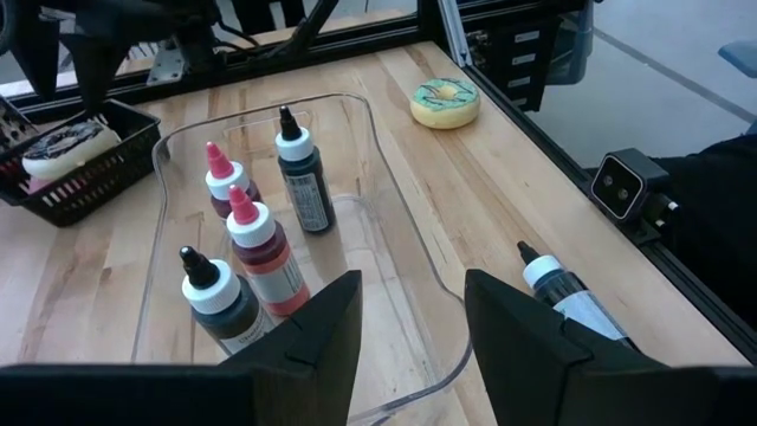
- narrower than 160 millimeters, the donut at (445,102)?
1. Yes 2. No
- 1. Yes
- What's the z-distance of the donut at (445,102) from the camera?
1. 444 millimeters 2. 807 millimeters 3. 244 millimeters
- 1. 444 millimeters
